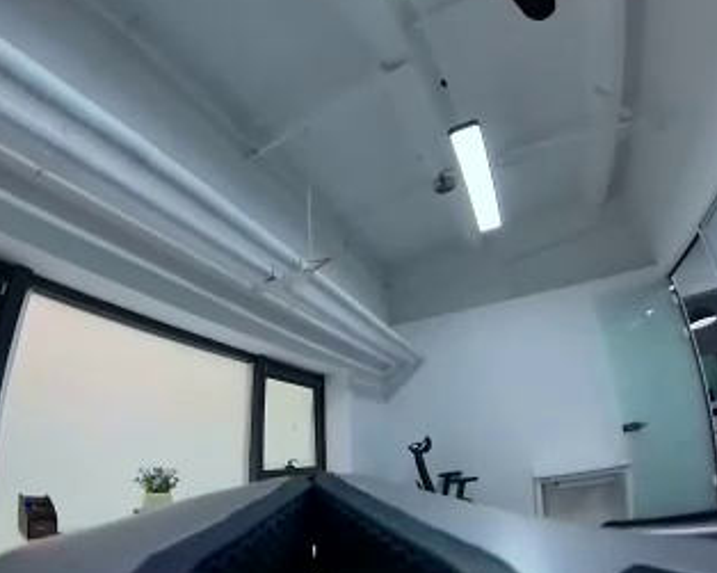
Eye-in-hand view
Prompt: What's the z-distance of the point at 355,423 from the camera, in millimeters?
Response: Depth: 3016 mm.

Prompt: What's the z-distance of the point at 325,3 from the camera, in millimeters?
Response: Depth: 1708 mm.

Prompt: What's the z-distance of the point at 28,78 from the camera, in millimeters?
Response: Depth: 637 mm.

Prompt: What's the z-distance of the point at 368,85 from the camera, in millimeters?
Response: Depth: 2115 mm.

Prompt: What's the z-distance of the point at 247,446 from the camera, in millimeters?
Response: Depth: 2175 mm.

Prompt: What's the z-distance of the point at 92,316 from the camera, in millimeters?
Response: Depth: 1437 mm.

